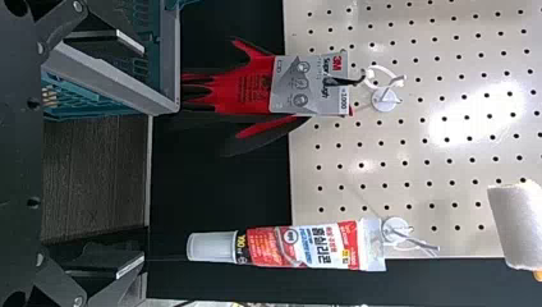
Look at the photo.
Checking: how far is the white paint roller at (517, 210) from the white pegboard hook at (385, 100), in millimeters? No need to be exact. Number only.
192
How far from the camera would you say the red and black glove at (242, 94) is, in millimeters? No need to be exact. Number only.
317
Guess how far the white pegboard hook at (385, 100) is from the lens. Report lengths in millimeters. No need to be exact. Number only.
385
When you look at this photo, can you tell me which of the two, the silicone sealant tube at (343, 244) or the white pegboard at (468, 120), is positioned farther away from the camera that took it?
white pegboard
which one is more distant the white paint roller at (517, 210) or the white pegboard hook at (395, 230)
white pegboard hook
